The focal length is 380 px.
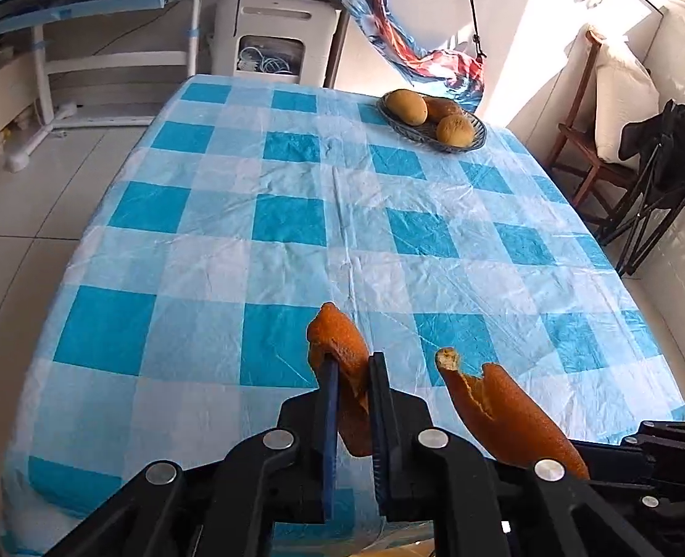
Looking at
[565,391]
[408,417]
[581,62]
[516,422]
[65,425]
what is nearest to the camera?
[408,417]

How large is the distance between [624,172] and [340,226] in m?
1.273

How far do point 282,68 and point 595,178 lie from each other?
3.613 ft

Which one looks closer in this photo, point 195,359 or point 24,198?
point 195,359

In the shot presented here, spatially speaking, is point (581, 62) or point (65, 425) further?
point (581, 62)

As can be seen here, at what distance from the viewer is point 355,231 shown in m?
0.294

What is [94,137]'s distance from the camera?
103.8 cm

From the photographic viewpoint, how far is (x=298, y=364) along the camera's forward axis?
207 mm

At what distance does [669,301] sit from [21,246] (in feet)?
6.733

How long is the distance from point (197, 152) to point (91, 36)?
1.264m

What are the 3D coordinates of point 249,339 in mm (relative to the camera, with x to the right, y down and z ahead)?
(-53, 35, 210)

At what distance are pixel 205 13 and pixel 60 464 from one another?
1214mm

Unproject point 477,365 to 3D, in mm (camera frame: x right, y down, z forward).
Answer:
(87, 57, 230)

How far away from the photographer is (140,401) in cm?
16.8

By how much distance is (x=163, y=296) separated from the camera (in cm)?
21.5

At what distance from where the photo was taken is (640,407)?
220 millimetres

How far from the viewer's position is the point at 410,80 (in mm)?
1032

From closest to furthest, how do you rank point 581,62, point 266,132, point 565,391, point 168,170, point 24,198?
point 565,391, point 168,170, point 266,132, point 24,198, point 581,62

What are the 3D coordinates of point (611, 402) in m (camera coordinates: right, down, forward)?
(0.201, 0.094, 0.221)

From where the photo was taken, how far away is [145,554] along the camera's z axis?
4.3 cm

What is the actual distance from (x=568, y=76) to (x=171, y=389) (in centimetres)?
152.7

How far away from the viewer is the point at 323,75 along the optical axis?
3.460ft
